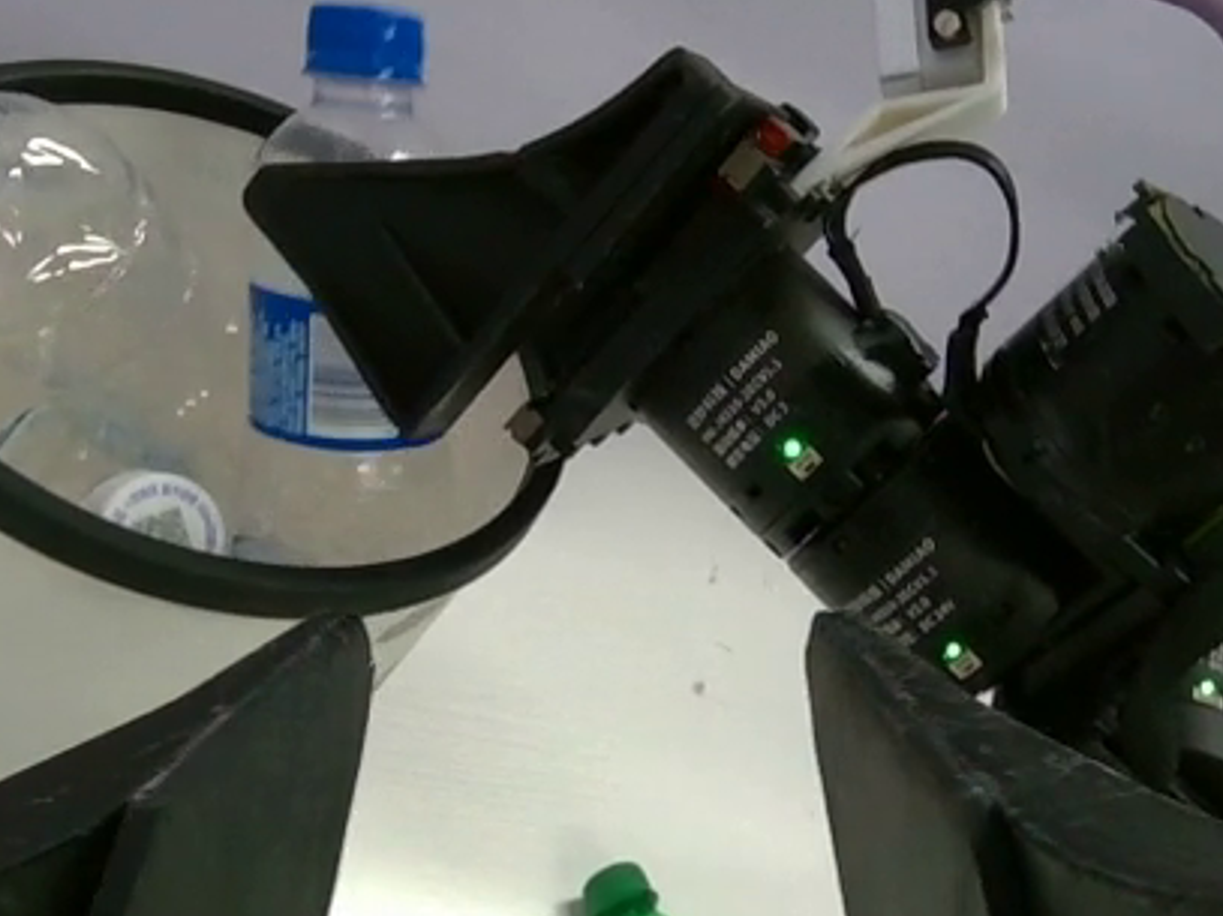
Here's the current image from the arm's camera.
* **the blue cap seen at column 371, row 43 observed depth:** 29 centimetres
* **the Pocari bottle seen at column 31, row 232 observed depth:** 29 centimetres
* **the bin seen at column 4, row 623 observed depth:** 27 centimetres
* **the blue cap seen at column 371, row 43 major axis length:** 3 centimetres
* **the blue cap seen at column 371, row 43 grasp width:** 2 centimetres
